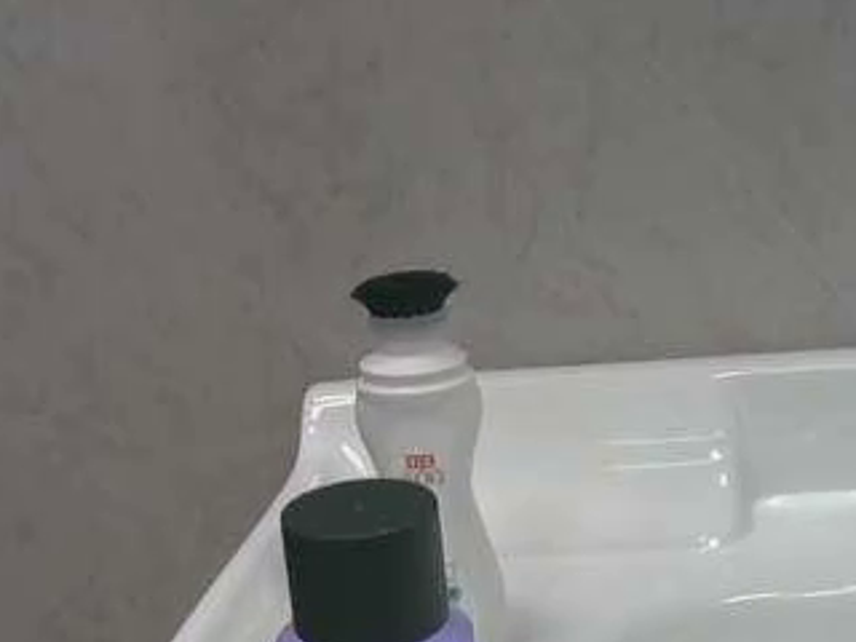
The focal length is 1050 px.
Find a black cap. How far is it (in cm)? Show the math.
Position in the image: (365, 565)
Opposite edges: (286, 575), (443, 558)
Size in pixels = √((443 − 286)² + (575 − 558)²) = 158 px
Physical size ≈ 3.2 cm
Depth = focal length × physical size / size in pixels = 1050 × 3.2 / 158 = 21.3 cm
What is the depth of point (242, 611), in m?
0.37
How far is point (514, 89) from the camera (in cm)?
49.9
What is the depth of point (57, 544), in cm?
60.1
